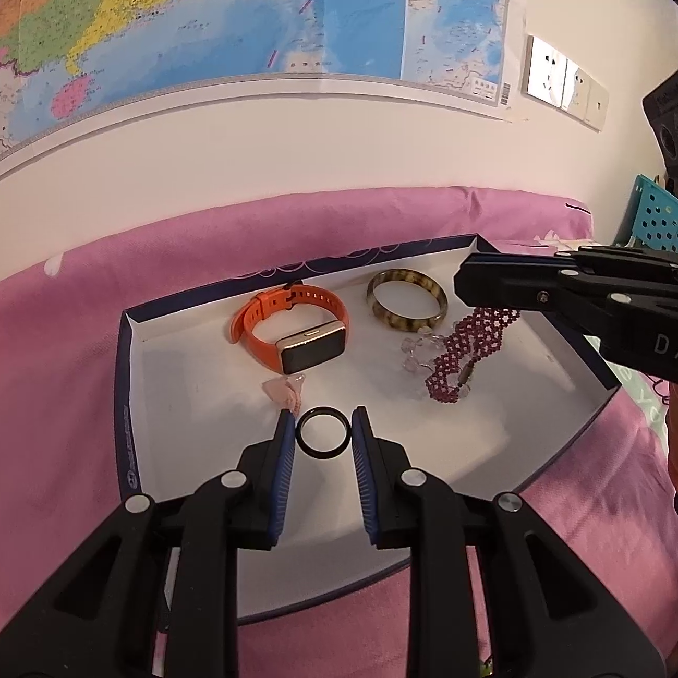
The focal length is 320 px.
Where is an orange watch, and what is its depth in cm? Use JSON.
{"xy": [305, 349], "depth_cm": 18.0}
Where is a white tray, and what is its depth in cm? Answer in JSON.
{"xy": [197, 401], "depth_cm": 17.3}
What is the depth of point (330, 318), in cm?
21.8
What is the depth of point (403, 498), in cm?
7.3
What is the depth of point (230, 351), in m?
0.198
